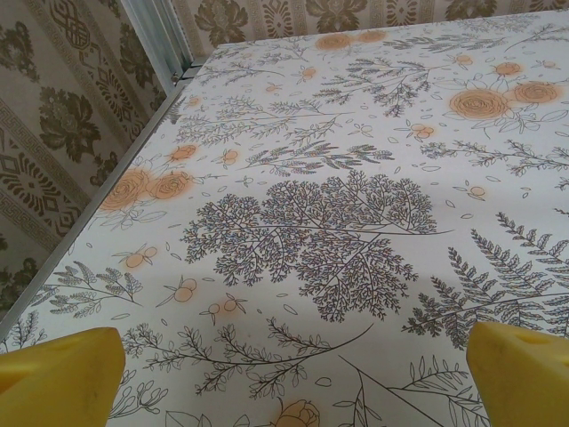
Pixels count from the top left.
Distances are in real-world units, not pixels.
the spot at <252, 281>–the spot at <180, 390> distance ... 6.4 cm.
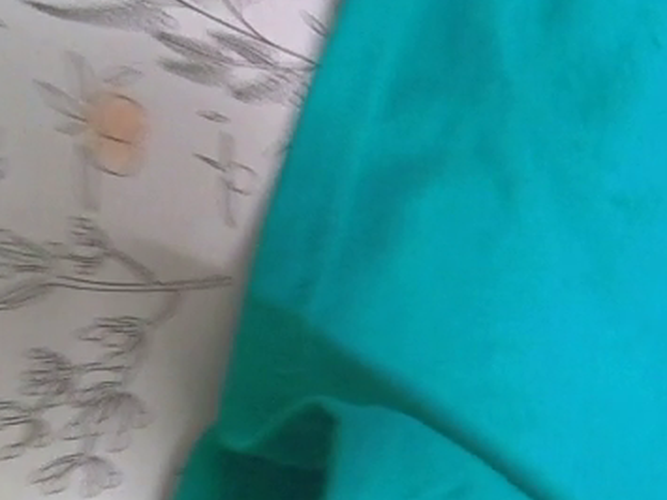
the spot at <431, 74>–the spot at <316, 265> distance ... 6.0 cm.
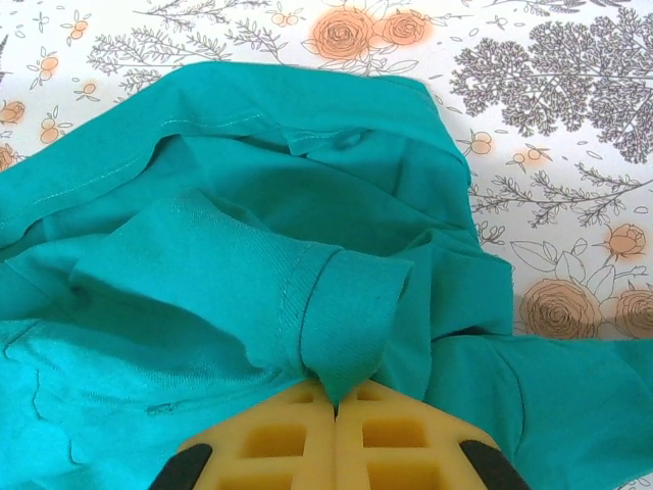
the spot at <217, 458>–the spot at <500, 332> distance ... 14.1 cm.
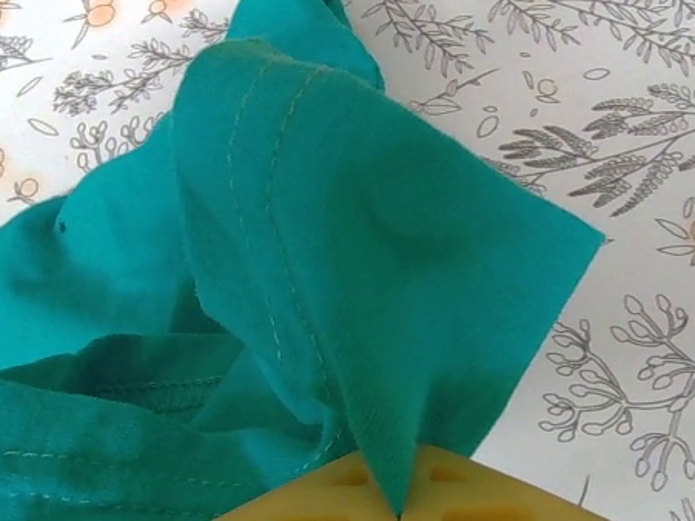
the spot at <0, 248>–the spot at <581, 436> distance ... 19.0 cm.
